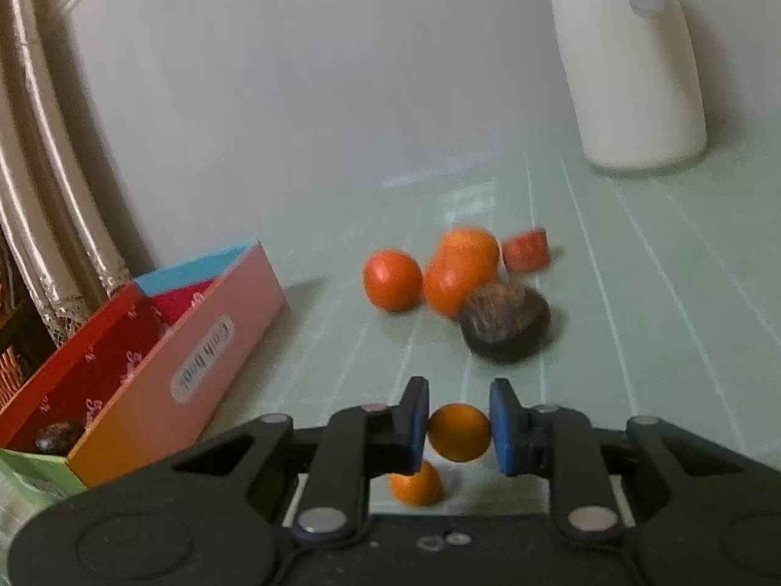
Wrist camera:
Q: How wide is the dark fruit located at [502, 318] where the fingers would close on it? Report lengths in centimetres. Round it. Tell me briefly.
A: About 4 cm across.
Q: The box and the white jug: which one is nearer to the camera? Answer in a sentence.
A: The box is in front.
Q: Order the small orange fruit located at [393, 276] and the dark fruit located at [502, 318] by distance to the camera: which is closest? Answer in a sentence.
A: That would be the dark fruit.
